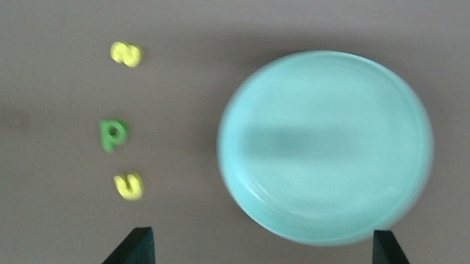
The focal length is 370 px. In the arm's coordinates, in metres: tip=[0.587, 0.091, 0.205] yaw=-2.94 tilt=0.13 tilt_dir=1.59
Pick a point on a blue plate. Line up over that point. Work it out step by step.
Blue plate: pixel (326, 135)
Going straight down, the gripper lands at: (283, 114)
Error right in the image ≈ 0.041 m
Error up in the image ≈ -0.023 m
Image right, in the arm's axes = (cos(yaw), sin(yaw)) = (cos(-2.94), sin(-2.94)) = (-0.980, -0.200)
Image up, in the arm's axes = (-sin(yaw), cos(yaw)) = (0.200, -0.980)
Move = error right · image right + error up · image up = 0.041 · (-0.980, -0.200) + (-0.023) · (0.200, -0.980) = (-0.045, 0.014) m
New position = tip + move = (0.587, 0.091) + (-0.045, 0.014) = (0.542, 0.105) m
Length of the move = √((-0.045)² + 0.014²) = 0.047 m
Lined up before the move (within 0.02 m)? 0.047 ≥ 0.02, so no
